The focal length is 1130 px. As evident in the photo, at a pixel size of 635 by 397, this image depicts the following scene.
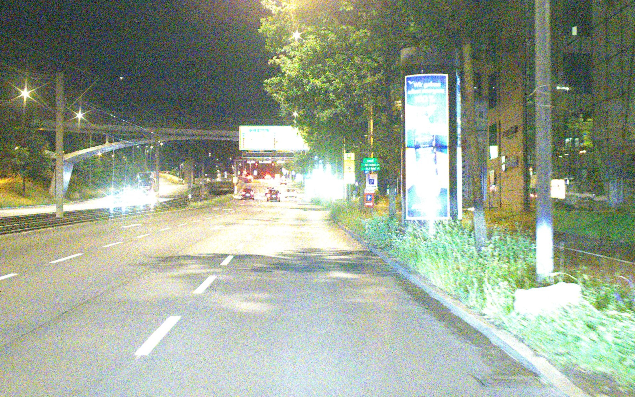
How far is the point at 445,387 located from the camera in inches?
335

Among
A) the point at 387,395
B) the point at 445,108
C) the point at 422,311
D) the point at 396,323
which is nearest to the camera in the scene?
the point at 387,395

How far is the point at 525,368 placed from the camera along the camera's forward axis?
31.6ft

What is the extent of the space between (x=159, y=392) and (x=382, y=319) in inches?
214

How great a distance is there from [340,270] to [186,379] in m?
11.9

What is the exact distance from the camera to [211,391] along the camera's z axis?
329 inches

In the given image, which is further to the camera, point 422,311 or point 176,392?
point 422,311

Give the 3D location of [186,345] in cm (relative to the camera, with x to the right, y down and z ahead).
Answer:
(-121, 140, 1061)

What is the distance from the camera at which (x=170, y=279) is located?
1817 centimetres

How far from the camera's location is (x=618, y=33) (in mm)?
68648

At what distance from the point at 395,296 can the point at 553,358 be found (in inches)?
260

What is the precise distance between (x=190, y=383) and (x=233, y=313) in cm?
477

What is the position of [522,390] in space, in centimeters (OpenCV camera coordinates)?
(157, 147, 859)

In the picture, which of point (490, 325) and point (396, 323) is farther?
point (396, 323)

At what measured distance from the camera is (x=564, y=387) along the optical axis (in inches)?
336

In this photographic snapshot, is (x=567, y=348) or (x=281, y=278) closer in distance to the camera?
(x=567, y=348)

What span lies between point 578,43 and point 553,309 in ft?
153

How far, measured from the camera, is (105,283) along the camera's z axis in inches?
671

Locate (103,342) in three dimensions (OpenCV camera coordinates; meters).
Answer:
(-2.00, 1.39, 10.71)

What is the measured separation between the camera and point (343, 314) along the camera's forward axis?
1342 centimetres

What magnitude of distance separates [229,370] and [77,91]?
48596 millimetres

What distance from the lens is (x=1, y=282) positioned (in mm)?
16869

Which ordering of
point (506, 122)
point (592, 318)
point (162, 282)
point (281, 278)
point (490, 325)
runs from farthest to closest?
point (506, 122)
point (281, 278)
point (162, 282)
point (490, 325)
point (592, 318)
